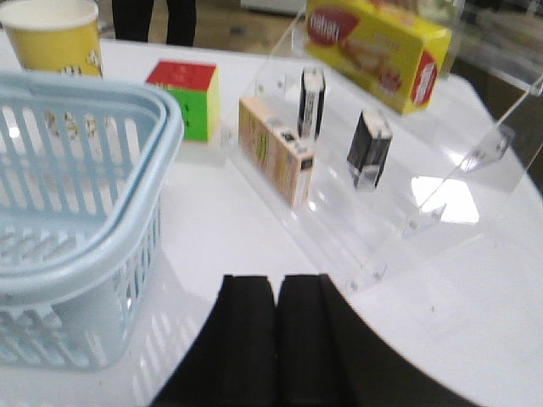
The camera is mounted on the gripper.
Prompt: i need the depth for point x=301, y=153
Use cm.
Response: ~48 centimetres

Prompt: Roughly how far is point x=345, y=56 from point x=365, y=160 in the actual scene? Use cm.
Response: ~14 centimetres

Prompt: Compared with point x=172, y=218, is point x=365, y=160 farther from the camera? Yes or no?
Response: no

Prompt: Along the viewing direction, how far away is point x=337, y=272? Use cm.
Response: ~47 centimetres

Prompt: what is distance between point x=149, y=275 and point x=60, y=330
Use cm.
Response: ~14 centimetres

Prompt: Of the two, point x=60, y=330 and point x=345, y=56, which one is farther back?
Response: point x=345, y=56

Prompt: Tell me if point x=149, y=275 is beyond 100 centimetres from the camera. Yes or no?
Response: no

